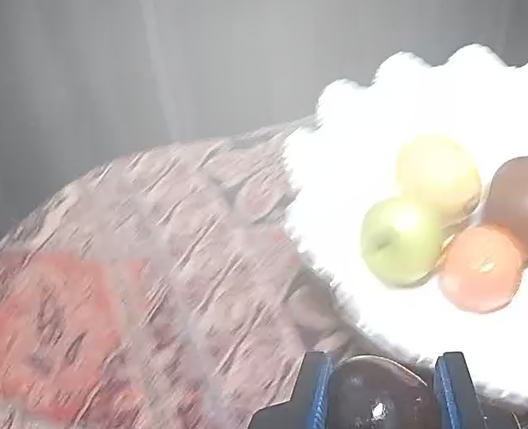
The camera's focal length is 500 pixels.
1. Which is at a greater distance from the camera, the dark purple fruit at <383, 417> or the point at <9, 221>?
The point at <9, 221>
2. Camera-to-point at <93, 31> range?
40.3 centimetres
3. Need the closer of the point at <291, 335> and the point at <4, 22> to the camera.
The point at <291, 335>
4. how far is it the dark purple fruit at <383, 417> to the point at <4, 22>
41.9 centimetres
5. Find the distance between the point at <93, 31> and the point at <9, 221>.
21.0 centimetres
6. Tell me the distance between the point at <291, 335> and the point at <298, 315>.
1.4 centimetres
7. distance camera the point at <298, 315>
27.3 centimetres
